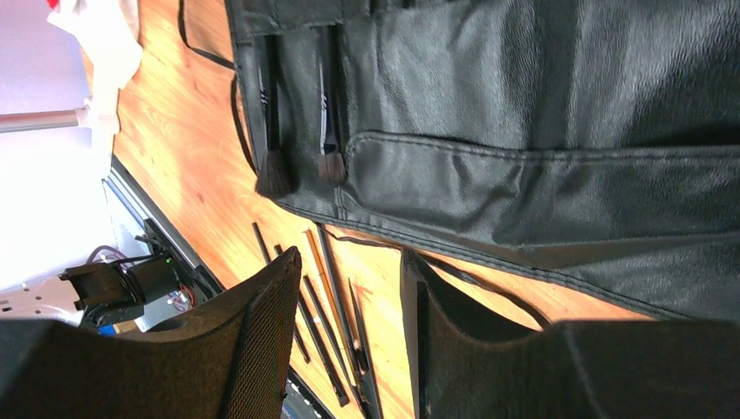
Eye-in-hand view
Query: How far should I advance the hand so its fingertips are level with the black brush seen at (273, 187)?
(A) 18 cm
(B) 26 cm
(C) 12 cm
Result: (C) 12 cm
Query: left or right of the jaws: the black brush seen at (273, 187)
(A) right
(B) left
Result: (B) left
